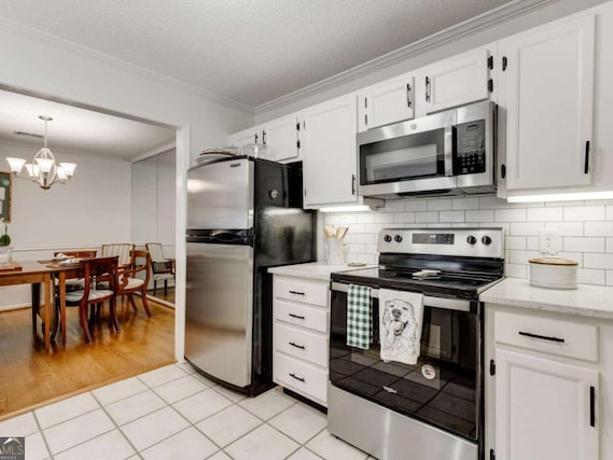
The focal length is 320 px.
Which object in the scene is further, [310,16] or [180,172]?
[180,172]

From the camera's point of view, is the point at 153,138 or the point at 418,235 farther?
the point at 153,138

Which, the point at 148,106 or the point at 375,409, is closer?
the point at 375,409

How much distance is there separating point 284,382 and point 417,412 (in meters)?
0.99

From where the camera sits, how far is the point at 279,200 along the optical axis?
243cm

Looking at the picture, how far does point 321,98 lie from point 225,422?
263 centimetres

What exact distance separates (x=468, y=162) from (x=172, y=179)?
16.9 ft

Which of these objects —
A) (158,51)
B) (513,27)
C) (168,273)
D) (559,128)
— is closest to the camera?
(559,128)

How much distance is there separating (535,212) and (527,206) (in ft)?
0.18

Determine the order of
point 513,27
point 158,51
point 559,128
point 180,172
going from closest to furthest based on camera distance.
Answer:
point 559,128 < point 513,27 < point 158,51 < point 180,172

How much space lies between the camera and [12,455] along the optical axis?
1.69m

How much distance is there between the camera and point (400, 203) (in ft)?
7.60

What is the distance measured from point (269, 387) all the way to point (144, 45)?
262 centimetres

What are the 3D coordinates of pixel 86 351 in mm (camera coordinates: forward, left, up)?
(3077, 2127, -1177)

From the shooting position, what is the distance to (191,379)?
8.38 feet

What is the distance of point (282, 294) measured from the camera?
2.27 meters

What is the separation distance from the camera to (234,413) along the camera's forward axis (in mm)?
2080

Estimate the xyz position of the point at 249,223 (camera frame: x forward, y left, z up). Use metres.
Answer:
(2.22, 0.40, 0.05)

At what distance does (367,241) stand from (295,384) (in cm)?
114

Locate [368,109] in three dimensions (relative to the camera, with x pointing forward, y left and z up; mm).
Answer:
(2141, -412, 799)

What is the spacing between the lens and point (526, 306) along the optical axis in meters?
1.29

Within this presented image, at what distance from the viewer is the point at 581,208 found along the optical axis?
5.50 ft

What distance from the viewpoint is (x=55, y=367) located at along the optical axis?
8.90ft
